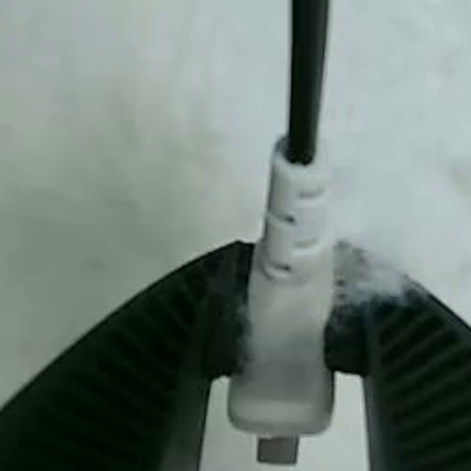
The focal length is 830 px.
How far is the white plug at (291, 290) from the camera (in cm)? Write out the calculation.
Real size: about 1.3 cm
Opposite edges: (247, 290), (332, 290)
Size in pixels = 332 - 247 = 85 px
Depth = focal length * real size / size in pixels = 830 * 1.3 / 85 = 12.7 cm
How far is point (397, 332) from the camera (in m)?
0.116
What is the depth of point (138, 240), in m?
0.173
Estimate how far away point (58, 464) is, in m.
0.087
